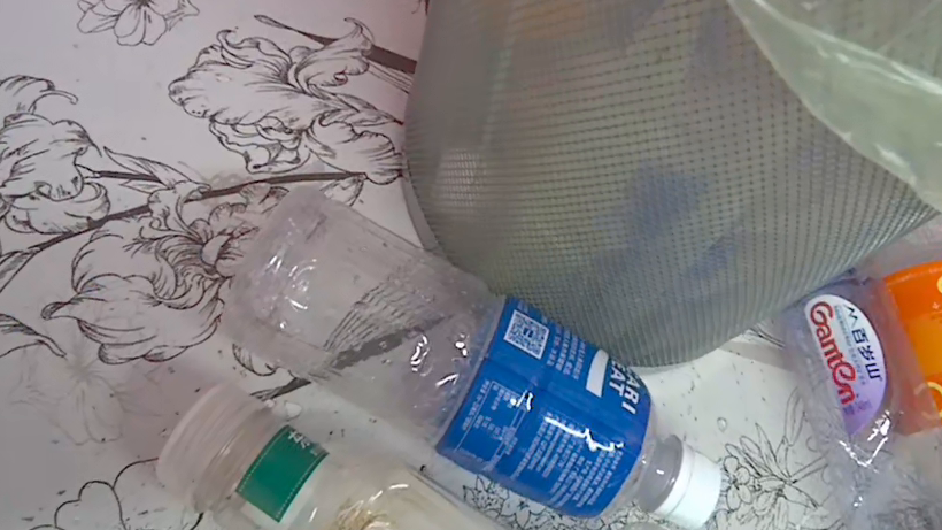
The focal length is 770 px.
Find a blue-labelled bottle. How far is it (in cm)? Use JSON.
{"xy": [348, 307], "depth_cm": 35.0}
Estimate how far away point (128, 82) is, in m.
0.368
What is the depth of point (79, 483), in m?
0.287
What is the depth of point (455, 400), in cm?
30.0
